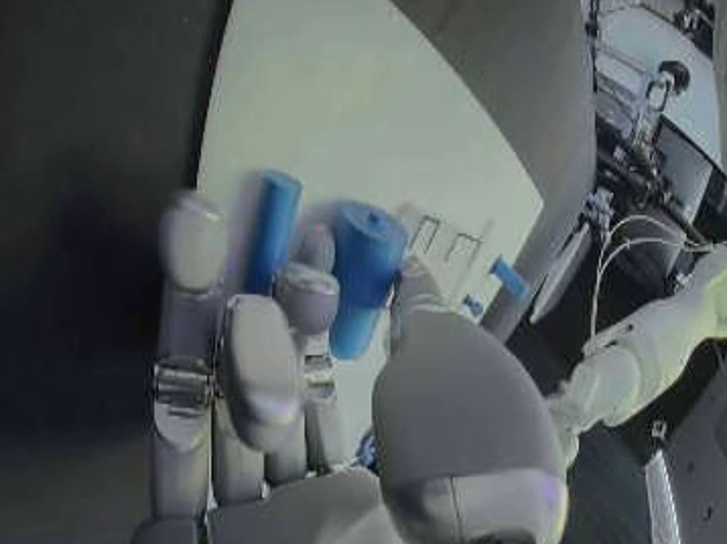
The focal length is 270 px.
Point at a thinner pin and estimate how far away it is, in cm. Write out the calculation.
Pixel: (269, 232)
Endpoints: (252, 230), (290, 238)
Size in the image = sqrt((290 - 252)^2 + (238 - 230)^2) = 39 px
Physical size: about 1.4 cm
Distance from the camera = focal length * physical size / size in the image = 270 * 1.4 / 39 = 9.7 cm
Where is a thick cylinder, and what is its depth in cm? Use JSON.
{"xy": [362, 273], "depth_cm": 11.6}
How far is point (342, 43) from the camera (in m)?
0.082
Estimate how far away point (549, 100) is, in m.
0.180
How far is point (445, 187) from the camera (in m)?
0.160
